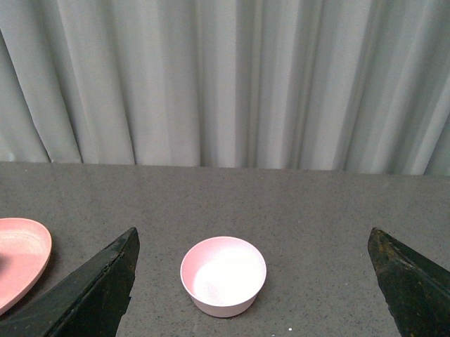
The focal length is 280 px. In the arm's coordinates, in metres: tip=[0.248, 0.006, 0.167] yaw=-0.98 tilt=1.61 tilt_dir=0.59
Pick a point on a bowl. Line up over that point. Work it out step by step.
Bowl: at (223, 275)
Spot straight below the gripper: below the image
Error right in the image ≈ -0.015 m
Error up in the image ≈ 0.234 m
Image right, in the arm's axes = (cos(yaw), sin(yaw)) = (cos(-0.98), sin(-0.98)) = (0.557, -0.830)
Image up, in the arm's axes = (-sin(yaw), cos(yaw)) = (0.830, 0.557)
Move = error right × image right + error up × image up = -0.015 × (0.557, -0.830) + 0.234 × (0.830, 0.557) = (0.186, 0.143) m
Goal = tip + move = (0.248, 0.006) + (0.186, 0.143) = (0.434, 0.149) m
Distance to move = √(0.186² + 0.143²) = 0.235 m
Lined up already (within 0.02 m)? 0.235 ≥ 0.02, so no
